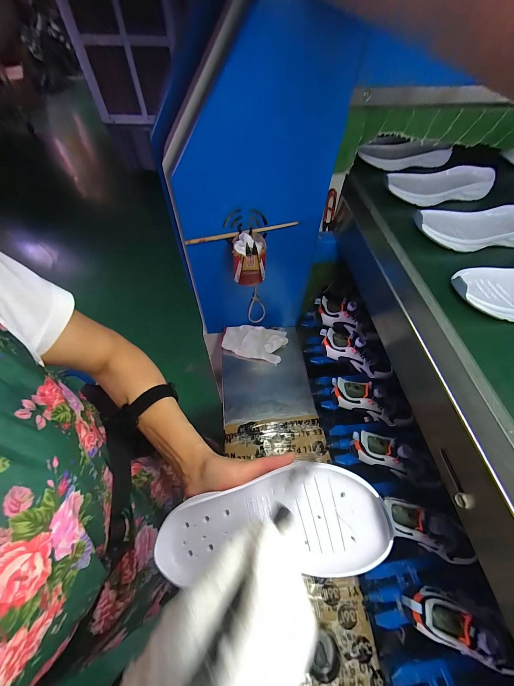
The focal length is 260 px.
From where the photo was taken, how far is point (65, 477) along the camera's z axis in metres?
0.196

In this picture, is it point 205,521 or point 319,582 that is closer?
point 205,521

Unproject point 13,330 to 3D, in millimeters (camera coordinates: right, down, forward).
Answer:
(-199, -10, 214)

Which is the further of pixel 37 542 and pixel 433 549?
pixel 433 549

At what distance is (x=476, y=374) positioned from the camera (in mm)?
320

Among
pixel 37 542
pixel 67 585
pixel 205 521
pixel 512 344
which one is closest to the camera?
pixel 37 542

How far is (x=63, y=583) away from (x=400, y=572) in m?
0.613

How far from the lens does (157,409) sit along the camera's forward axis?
343 mm

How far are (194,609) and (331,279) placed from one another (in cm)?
68.5

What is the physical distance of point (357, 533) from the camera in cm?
23.2

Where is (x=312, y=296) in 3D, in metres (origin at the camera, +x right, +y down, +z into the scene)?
(0.162, -0.135, 0.766)

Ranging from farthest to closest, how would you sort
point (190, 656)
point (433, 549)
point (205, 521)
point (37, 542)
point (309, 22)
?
point (433, 549), point (309, 22), point (205, 521), point (37, 542), point (190, 656)

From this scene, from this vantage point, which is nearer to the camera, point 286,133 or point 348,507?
point 348,507

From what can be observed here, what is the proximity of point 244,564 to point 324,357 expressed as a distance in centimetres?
64.9

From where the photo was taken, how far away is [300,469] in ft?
0.854

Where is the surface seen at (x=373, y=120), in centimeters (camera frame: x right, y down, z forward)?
(19.0, -36.3, 42.7)

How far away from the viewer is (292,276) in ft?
2.277

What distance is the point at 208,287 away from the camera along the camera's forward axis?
0.746 metres

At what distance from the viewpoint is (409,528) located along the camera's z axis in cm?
51.1

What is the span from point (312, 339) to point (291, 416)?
0.899 ft

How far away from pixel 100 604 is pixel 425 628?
52.1 centimetres

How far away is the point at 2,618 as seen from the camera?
154mm

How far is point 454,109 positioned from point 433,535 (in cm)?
74.4
